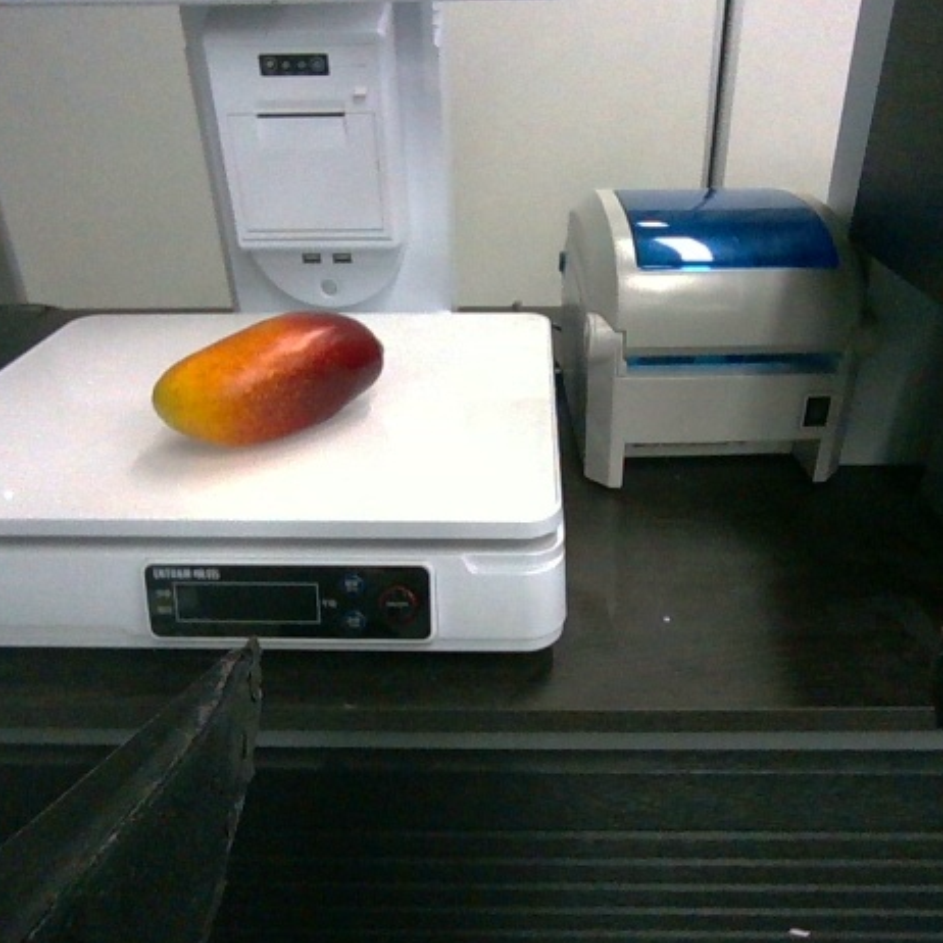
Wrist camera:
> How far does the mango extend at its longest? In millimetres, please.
111 mm
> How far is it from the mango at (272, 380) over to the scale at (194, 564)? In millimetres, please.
96 mm
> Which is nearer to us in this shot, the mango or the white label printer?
the mango
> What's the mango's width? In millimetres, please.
56 mm
